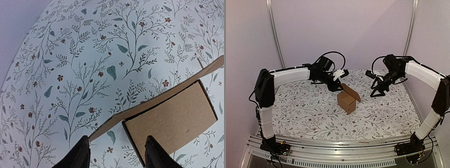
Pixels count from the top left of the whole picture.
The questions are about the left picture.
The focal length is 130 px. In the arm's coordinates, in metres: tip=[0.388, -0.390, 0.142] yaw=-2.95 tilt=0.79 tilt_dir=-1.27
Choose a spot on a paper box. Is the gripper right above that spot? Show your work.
Paper box: pixel (173, 119)
Going straight down, the gripper lands at: (125, 130)
Gap right in the image ≈ 0.058 m
Gap up in the image ≈ 0.016 m
Image right, in the arm's axes = (cos(yaw), sin(yaw)) = (cos(-2.95), sin(-2.95)) = (-0.982, -0.190)
Image up, in the arm's axes = (-sin(yaw), cos(yaw)) = (0.190, -0.982)
Move = gap right × image right + gap up × image up = 0.058 × (-0.982, -0.190) + 0.016 × (0.190, -0.982) = (-0.054, -0.027) m
Goal = tip + move = (0.388, -0.390) + (-0.054, -0.027) = (0.334, -0.417) m
Distance to move = √((-0.054)² + (-0.027)²) = 0.060 m
Lined up (within 0.02 m)? 0.060 ≥ 0.02, so no
